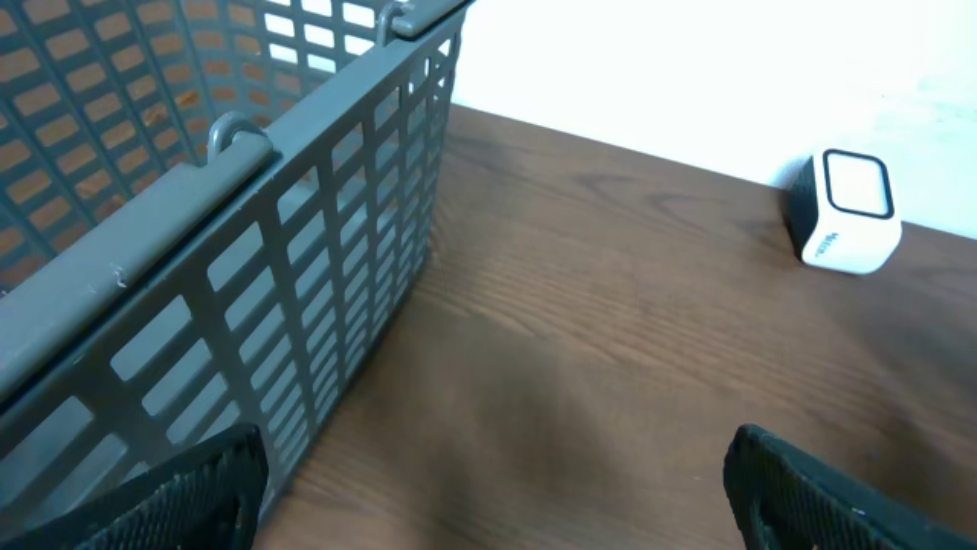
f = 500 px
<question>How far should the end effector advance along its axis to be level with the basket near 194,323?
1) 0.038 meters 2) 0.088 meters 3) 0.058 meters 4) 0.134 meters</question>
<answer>3</answer>
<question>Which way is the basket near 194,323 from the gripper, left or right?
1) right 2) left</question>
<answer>2</answer>
